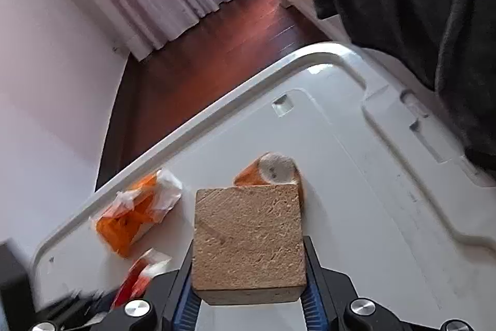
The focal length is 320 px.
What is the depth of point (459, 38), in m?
0.17
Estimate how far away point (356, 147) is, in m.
0.27
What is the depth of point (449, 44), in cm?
17.5
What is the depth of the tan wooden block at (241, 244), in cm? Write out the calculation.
Actual size ≈ 3.2 cm
Edge pixels: (192, 247), (303, 242)
Size in the image = sqrt((303 - 192)^2 + (247 - 242)^2) = 111 px
Depth = focal length * actual size / size in the image = 320 * 3.2 / 111 = 9.2 cm
